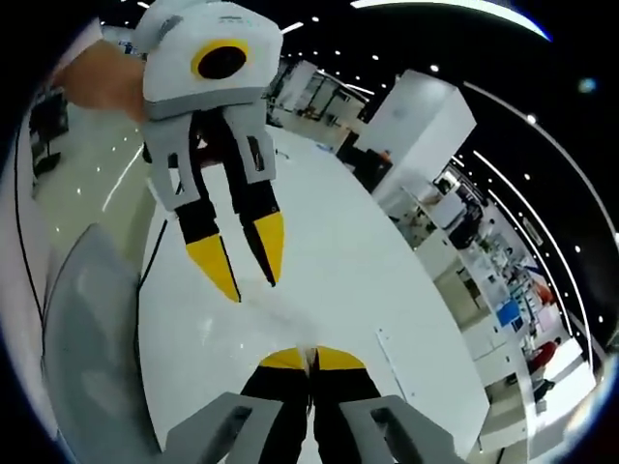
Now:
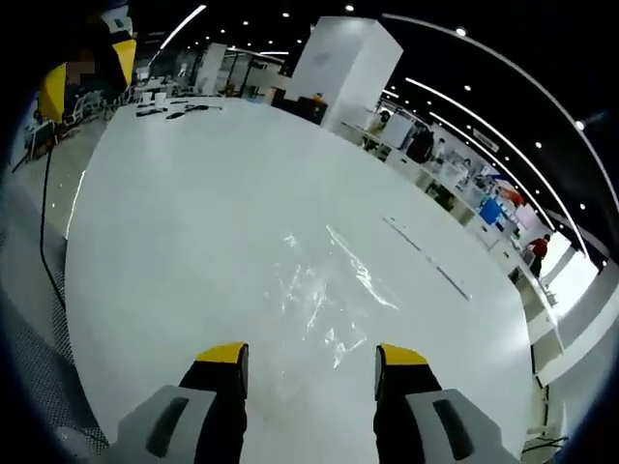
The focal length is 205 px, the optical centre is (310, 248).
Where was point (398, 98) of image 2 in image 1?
[464, 167]
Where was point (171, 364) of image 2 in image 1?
[198, 383]
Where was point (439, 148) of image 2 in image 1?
[487, 229]
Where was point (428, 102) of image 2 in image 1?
[489, 180]
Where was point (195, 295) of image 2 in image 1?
[222, 353]
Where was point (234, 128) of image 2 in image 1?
[290, 193]
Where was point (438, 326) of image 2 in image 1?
hidden
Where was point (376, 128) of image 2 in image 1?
[430, 202]
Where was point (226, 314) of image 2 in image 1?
[235, 369]
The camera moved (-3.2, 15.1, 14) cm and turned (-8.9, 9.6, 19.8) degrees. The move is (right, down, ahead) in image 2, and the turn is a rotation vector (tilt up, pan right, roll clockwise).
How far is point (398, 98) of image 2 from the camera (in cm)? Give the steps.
Same point in image 1: (464, 167)
Lens distortion: too large to triangulate
Estimated depth ≈ 432.5 cm
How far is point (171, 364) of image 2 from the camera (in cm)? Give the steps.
Same point in image 1: (198, 383)
Lens distortion: too large to triangulate
Estimated depth ≈ 12.3 cm
